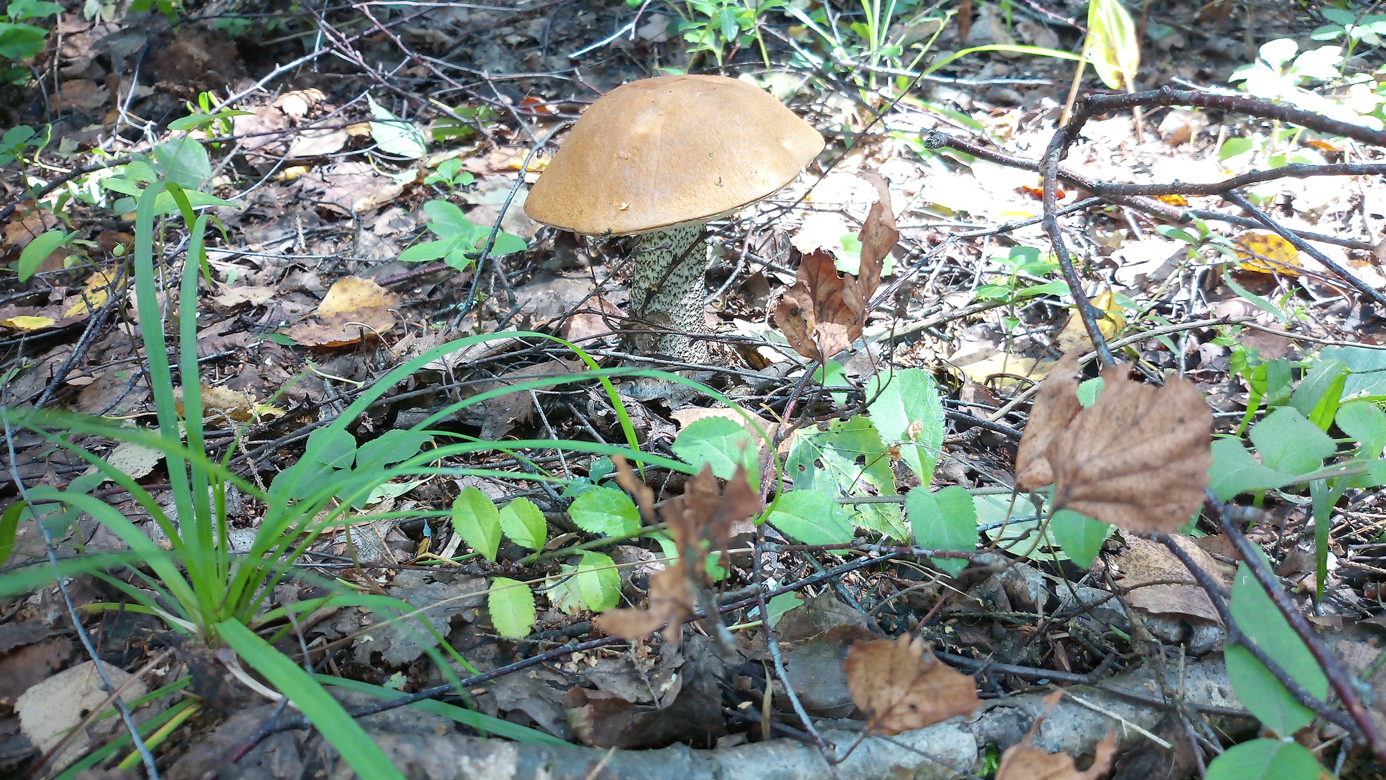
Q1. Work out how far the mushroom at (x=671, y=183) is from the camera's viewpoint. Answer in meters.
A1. 0.289 m.

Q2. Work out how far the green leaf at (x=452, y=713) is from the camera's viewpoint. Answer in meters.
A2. 0.188 m.

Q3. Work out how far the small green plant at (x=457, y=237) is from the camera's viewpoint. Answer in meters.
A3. 0.344 m.

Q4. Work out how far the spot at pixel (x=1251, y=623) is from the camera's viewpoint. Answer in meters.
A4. 0.169 m.

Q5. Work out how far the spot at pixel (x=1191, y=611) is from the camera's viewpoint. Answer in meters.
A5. 0.220 m.

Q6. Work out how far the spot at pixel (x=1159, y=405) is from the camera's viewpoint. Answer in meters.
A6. 0.163 m.

